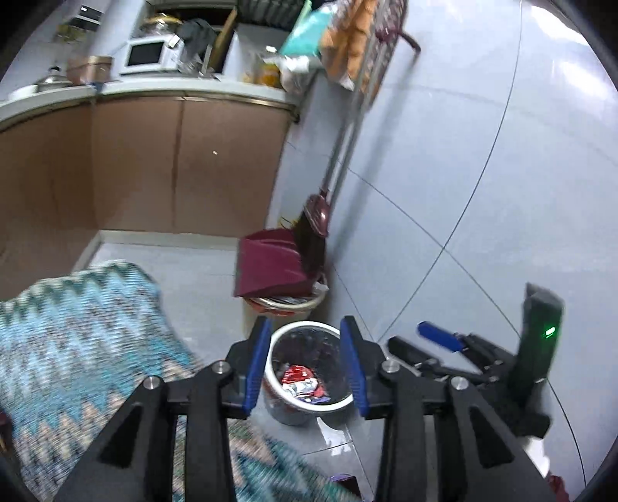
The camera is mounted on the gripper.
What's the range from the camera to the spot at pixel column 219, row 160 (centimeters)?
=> The spot at pixel column 219, row 160 sits about 87.5 cm away.
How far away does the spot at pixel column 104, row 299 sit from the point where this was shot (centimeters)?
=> 24.7 cm or so.
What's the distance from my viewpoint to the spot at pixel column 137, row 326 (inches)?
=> About 9.4 in.
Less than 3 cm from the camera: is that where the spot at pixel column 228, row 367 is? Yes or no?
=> No
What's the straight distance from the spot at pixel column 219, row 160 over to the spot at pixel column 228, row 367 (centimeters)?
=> Around 97.6 cm, point to point.
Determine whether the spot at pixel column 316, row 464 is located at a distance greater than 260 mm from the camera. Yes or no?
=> Yes
